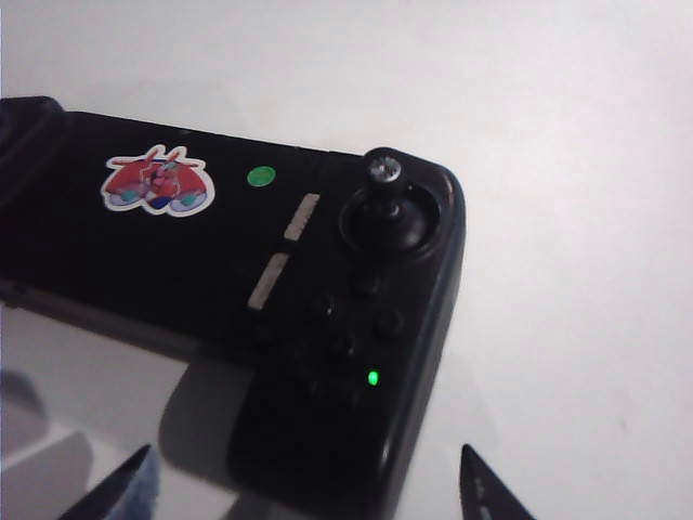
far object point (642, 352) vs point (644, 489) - Point (642, 352).
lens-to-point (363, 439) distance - 10.6 cm.
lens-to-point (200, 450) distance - 15.1 cm.
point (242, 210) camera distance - 16.5 cm.
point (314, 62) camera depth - 25.8 cm.
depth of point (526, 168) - 19.5 cm.
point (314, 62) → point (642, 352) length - 20.1 cm.
